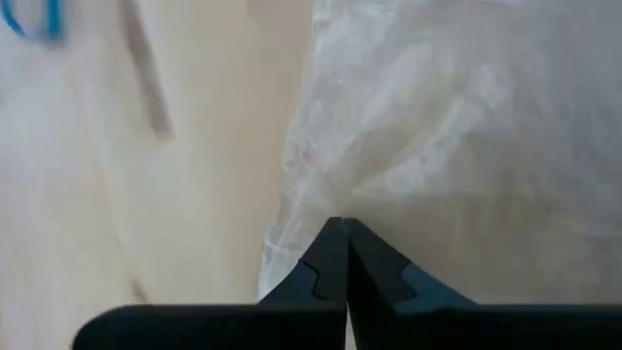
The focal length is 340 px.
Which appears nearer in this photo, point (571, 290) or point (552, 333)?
point (552, 333)

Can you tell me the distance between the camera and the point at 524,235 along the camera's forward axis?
0.091 m

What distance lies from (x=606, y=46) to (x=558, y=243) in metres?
0.051

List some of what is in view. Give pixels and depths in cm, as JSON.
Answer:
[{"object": "bag", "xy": [469, 122], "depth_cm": 9.6}]

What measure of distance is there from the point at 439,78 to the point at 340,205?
49 millimetres

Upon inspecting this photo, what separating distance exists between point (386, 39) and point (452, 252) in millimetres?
67

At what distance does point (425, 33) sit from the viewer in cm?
10.0

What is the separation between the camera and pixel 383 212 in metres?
0.105

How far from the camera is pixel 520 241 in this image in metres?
0.092

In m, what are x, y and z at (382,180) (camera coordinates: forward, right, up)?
(0.104, 0.022, -0.002)

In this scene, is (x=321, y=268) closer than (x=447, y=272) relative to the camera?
Yes

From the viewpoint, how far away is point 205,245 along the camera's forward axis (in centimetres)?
12.5

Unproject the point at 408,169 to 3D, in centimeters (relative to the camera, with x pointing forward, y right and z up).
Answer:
(10.2, 2.9, 0.2)

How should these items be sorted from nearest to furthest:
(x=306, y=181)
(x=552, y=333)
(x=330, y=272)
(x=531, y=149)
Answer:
(x=552, y=333), (x=330, y=272), (x=531, y=149), (x=306, y=181)

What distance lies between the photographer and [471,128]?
0.095 metres

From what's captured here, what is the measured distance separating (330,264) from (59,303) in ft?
0.482

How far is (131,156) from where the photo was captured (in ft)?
0.447

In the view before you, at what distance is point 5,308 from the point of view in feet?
0.539
